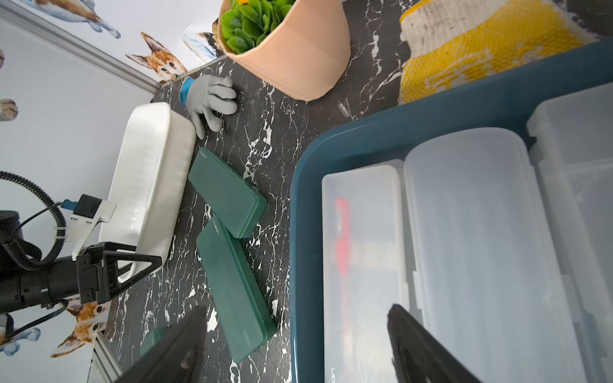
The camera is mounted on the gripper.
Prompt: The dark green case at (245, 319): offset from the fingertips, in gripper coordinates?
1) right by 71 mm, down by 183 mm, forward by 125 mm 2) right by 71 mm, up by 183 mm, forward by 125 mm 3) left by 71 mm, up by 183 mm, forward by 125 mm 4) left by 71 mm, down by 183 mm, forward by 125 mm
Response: 4

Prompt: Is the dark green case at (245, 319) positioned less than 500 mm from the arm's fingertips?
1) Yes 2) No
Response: 1

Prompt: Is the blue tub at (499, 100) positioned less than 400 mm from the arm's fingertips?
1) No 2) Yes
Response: 2

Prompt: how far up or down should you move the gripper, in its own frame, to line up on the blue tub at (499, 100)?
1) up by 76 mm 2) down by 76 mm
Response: 1

